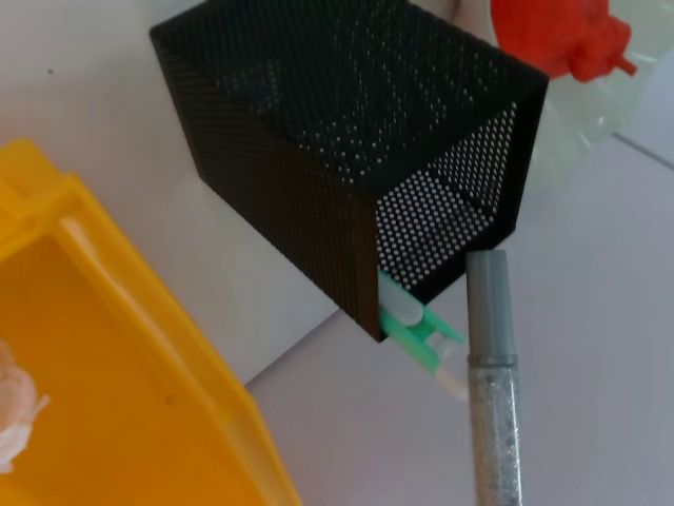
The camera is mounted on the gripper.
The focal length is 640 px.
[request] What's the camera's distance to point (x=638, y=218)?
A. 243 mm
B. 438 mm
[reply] B
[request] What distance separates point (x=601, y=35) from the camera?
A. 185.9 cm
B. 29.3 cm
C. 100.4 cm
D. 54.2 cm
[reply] B
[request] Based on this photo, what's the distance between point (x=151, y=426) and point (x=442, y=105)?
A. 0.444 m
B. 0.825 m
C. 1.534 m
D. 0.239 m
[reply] D
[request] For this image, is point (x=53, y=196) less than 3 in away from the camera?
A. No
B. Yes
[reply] A
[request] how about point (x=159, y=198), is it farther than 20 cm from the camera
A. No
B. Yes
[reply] B
